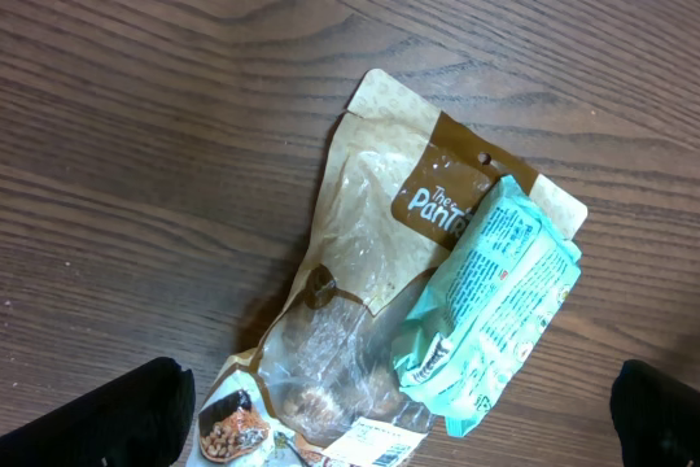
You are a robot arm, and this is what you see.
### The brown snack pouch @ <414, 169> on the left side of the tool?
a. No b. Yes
a

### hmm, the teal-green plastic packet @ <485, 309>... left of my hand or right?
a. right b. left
a

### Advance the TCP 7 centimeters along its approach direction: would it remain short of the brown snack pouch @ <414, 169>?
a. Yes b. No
a

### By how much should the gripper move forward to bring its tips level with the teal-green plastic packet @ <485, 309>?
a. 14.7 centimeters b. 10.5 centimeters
b

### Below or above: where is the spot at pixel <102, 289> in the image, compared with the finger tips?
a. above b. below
a

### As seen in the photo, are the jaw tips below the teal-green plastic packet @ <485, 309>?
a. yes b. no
a

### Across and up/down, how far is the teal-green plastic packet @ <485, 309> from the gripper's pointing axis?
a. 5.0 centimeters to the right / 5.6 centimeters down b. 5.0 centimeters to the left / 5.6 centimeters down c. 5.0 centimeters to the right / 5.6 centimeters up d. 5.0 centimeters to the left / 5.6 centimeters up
a

